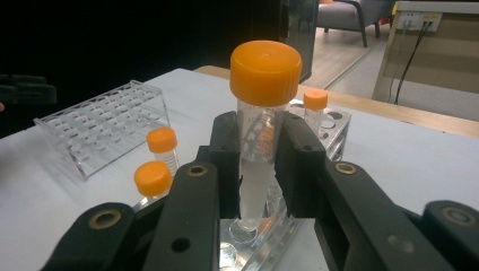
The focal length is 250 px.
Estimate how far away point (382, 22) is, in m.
3.56
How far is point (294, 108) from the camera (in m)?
0.31
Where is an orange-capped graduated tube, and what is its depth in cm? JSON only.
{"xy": [314, 98], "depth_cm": 21.5}
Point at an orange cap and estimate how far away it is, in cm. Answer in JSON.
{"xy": [154, 178], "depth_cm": 14.4}
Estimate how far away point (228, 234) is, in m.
0.17
